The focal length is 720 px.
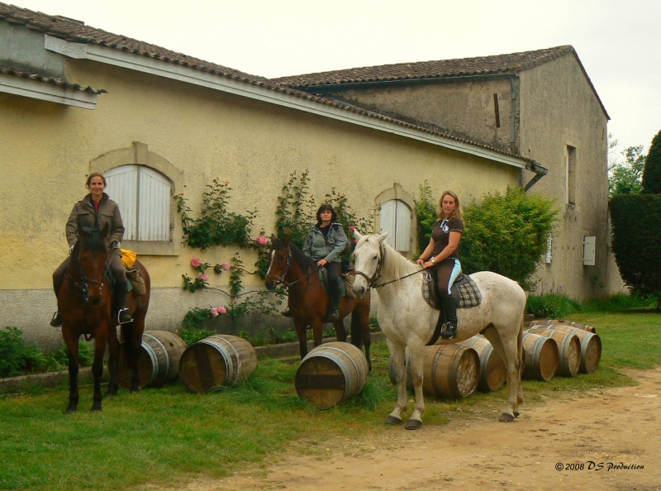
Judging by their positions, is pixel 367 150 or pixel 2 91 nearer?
pixel 2 91

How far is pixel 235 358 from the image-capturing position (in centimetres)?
859

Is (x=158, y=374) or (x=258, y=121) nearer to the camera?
(x=158, y=374)

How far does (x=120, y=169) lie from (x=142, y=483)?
6.02 metres

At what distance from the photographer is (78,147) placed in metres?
9.76

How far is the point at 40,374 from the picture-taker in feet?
27.7

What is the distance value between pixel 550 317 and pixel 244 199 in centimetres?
1105

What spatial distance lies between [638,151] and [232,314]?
65.0 meters

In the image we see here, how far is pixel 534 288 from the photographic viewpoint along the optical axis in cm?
2161

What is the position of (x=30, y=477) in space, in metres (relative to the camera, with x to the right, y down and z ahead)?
(-2.19, 1.69, 5.25)

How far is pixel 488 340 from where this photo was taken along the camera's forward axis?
345 inches

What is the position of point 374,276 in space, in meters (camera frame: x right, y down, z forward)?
(0.46, 0.32, 7.41)

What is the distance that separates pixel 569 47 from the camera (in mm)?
24359

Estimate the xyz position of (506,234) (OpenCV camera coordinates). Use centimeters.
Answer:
(432, -27, 1761)

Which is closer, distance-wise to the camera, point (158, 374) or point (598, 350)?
point (158, 374)

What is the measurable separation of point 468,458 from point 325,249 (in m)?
4.40

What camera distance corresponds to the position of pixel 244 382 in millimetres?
8680

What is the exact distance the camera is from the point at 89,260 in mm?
7207

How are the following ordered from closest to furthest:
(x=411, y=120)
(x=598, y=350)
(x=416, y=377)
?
(x=416, y=377), (x=598, y=350), (x=411, y=120)

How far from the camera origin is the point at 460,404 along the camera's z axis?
8625mm

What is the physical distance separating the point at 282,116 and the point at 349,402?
6725 millimetres

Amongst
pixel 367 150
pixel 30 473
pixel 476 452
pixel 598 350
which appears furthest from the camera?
pixel 367 150

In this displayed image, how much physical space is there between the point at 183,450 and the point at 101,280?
6.90ft
